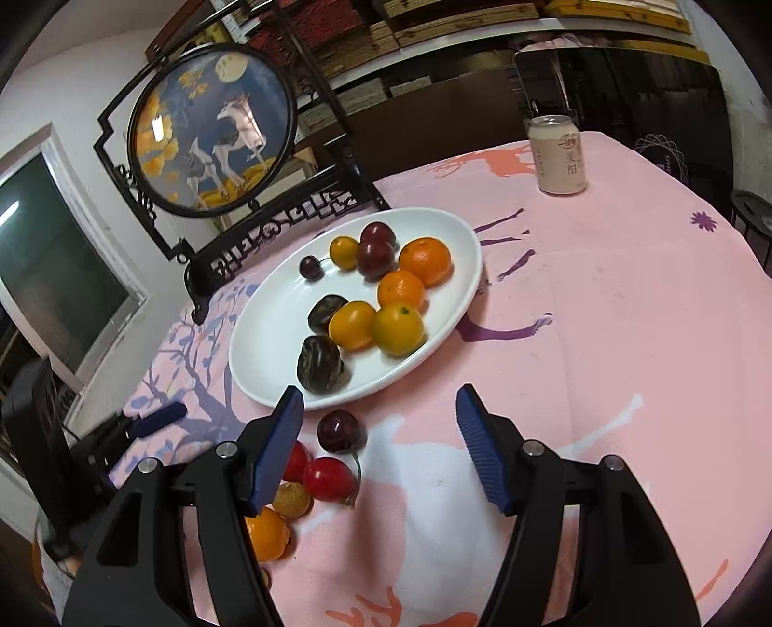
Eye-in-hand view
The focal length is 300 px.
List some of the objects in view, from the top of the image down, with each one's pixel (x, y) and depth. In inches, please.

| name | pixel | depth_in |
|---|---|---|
| round decorative screen | [213, 128] | 13.6 |
| beige drink can | [555, 141] | 9.3 |
| red cherry | [379, 230] | 11.8 |
| yellow citrus fruit | [343, 250] | 12.3 |
| red cherry | [375, 258] | 10.9 |
| yellow citrus fruit | [428, 259] | 9.3 |
| yellow citrus fruit | [400, 286] | 8.8 |
| yellow citrus fruit | [350, 328] | 8.5 |
| yellow citrus fruit | [398, 330] | 7.5 |
| white oval plate | [268, 334] | 11.9 |
| red cherry | [299, 457] | 6.7 |
| red cherry | [325, 479] | 5.7 |
| yellow citrus fruit | [291, 500] | 5.9 |
| yellow citrus fruit | [269, 534] | 5.0 |

